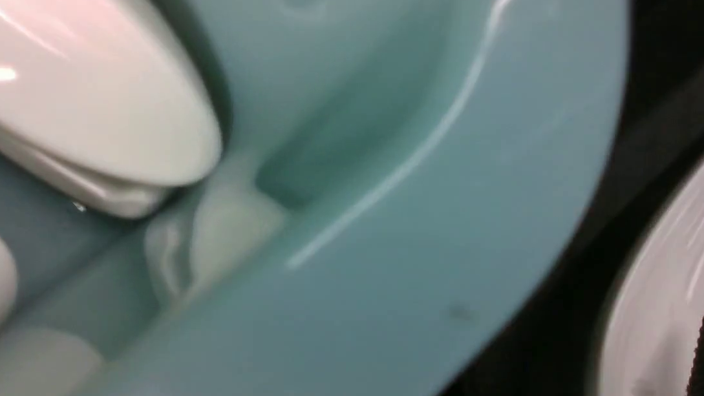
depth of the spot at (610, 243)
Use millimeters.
124

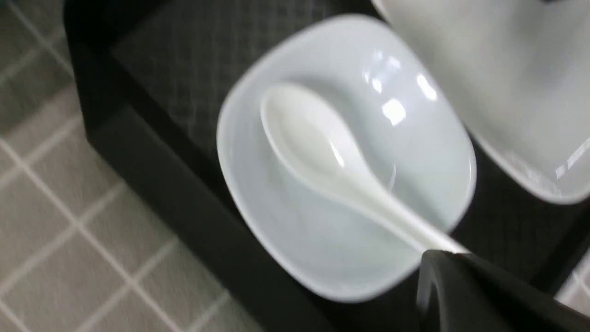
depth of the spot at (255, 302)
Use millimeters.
193

